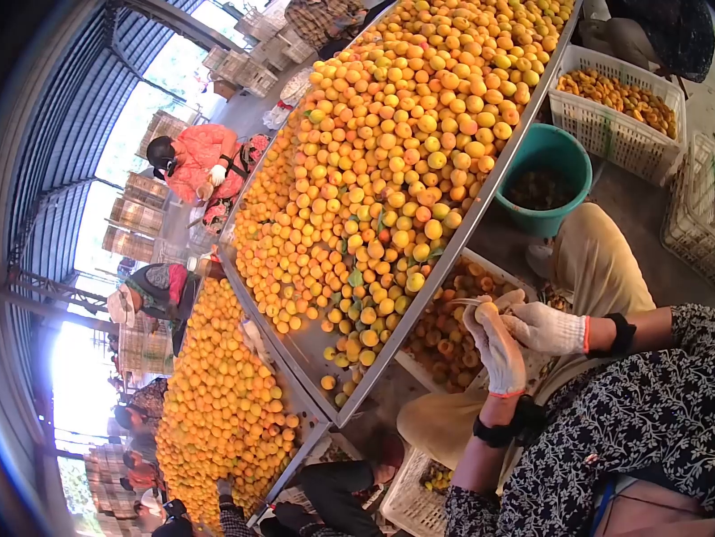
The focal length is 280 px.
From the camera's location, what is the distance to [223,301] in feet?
3.303

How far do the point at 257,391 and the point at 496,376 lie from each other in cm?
74.5

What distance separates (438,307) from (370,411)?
58.5 cm

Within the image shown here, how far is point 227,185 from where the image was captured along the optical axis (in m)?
1.314

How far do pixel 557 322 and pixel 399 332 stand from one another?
30.7 cm

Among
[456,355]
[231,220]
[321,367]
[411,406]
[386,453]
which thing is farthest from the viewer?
[231,220]

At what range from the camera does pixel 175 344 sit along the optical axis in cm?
138.0

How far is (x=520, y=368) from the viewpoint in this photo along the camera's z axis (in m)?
0.286

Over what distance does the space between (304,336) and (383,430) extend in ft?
1.789

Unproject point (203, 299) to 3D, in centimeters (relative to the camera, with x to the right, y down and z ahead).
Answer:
(-73.7, 14.1, 115.6)

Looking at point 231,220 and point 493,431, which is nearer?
point 493,431

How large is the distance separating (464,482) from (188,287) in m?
1.625

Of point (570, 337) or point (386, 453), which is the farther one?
point (386, 453)

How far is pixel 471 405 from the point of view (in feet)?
1.550

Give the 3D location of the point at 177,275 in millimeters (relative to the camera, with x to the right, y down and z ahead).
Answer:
(-1000, 32, 1272)

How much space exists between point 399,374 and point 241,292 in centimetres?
65.5

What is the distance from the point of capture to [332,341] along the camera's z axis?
0.703m

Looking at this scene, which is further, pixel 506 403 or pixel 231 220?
pixel 231 220

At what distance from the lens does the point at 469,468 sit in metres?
0.290

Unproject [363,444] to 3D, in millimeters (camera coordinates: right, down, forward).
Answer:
(5, 707, 944)

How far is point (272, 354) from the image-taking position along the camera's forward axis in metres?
0.758

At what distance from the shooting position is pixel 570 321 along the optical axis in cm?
26.7

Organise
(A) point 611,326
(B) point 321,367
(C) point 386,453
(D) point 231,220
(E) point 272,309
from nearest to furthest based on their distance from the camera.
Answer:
(A) point 611,326
(B) point 321,367
(E) point 272,309
(C) point 386,453
(D) point 231,220
